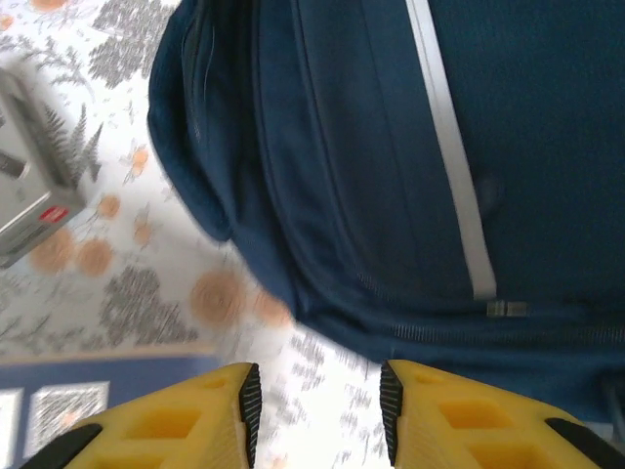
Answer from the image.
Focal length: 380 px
Pixel x=191, y=354 and the student bag seen at x=333, y=146: which one is nearer to the camera?
1. the student bag seen at x=333, y=146
2. pixel x=191, y=354
=> 1
Pixel x=519, y=187 and pixel x=258, y=145: which one is nearer to the camera?
1. pixel x=258, y=145
2. pixel x=519, y=187
=> 2
Pixel x=428, y=204 and pixel x=194, y=124: which one is nearer to the camera?
1. pixel x=194, y=124
2. pixel x=428, y=204
=> 2
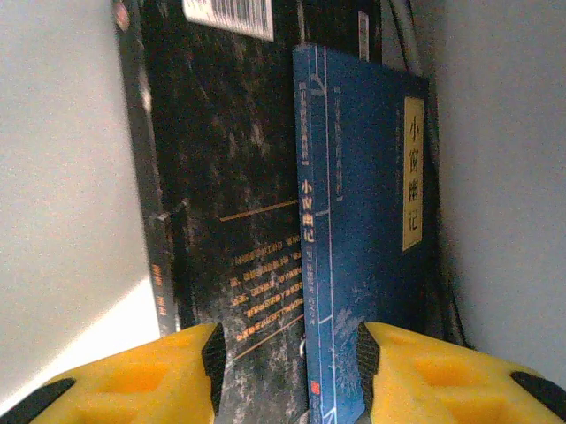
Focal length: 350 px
Pixel x=210, y=334 and pixel x=89, y=389: which one is nearer to the camera?
1. pixel x=210, y=334
2. pixel x=89, y=389
=> 2
